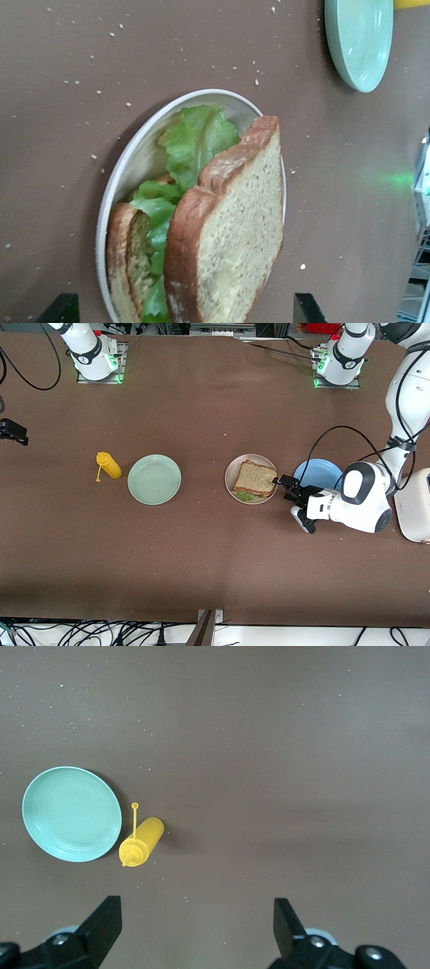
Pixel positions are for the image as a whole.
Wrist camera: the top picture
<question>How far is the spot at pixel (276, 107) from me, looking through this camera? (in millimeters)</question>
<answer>Around 370 millimeters.</answer>
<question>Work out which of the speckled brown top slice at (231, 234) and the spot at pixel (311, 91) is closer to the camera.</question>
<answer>The speckled brown top slice at (231, 234).</answer>
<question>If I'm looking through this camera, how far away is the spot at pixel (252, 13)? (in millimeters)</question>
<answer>Around 326 millimeters.</answer>
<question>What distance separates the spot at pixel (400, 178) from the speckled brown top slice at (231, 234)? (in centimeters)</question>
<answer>Around 66.2 centimeters.</answer>
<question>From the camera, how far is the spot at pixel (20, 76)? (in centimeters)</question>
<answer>Around 18.6 centimeters.</answer>
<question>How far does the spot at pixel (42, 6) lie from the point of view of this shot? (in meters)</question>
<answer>Around 0.192 meters.</answer>
